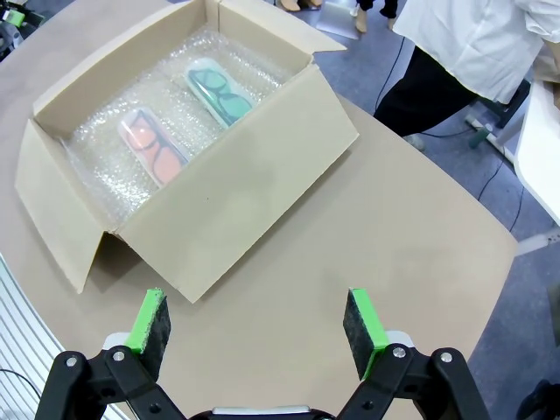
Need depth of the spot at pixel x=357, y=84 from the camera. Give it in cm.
Its depth is about 163 cm.
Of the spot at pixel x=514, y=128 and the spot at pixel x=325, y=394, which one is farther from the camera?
The more distant is the spot at pixel x=514, y=128.
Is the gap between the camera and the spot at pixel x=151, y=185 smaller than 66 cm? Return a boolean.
true
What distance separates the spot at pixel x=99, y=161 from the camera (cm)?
Somewhere near 43 cm.
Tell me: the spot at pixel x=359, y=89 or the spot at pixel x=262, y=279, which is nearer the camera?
The spot at pixel x=262, y=279 is the nearer one.
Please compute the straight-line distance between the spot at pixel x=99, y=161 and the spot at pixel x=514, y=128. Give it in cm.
Close to 190 cm.
